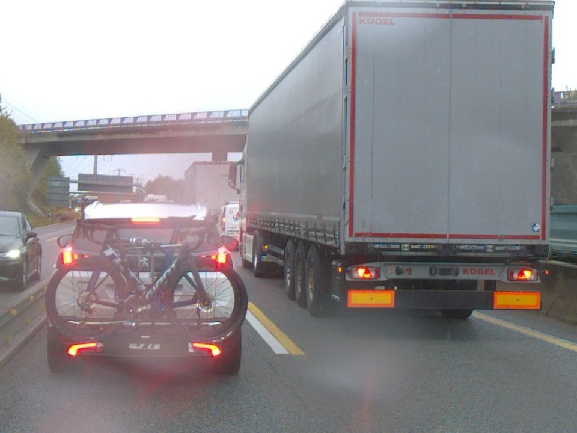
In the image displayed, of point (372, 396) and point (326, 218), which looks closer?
point (372, 396)

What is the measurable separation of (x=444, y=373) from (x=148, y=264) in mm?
3150

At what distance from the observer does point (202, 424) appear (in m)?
7.71

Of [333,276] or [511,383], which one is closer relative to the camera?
[511,383]

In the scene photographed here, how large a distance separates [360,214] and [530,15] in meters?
3.04

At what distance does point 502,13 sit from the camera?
11890mm

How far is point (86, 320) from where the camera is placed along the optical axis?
7.64m

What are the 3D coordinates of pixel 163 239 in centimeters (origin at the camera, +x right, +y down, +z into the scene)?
(-102, 18, 787)

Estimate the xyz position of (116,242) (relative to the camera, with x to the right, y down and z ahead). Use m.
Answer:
(-1.41, 0.20, 7.84)

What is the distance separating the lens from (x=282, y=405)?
25.5 ft

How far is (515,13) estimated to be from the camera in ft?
39.1

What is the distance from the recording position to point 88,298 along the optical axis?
25.3 feet

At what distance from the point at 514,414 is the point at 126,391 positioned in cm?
303

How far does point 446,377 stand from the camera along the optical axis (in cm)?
929

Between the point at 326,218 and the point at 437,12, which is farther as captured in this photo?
the point at 326,218

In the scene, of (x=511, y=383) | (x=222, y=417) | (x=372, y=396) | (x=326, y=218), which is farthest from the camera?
(x=326, y=218)

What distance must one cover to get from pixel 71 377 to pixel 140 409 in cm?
60

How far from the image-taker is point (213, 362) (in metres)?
7.81

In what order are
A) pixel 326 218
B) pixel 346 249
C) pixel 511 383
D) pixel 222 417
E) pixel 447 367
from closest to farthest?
pixel 222 417
pixel 511 383
pixel 447 367
pixel 346 249
pixel 326 218

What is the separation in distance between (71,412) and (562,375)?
15.9 feet

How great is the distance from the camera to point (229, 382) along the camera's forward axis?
7.82 metres

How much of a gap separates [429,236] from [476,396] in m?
3.56

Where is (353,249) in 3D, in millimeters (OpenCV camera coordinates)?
(768, 377, 11731)
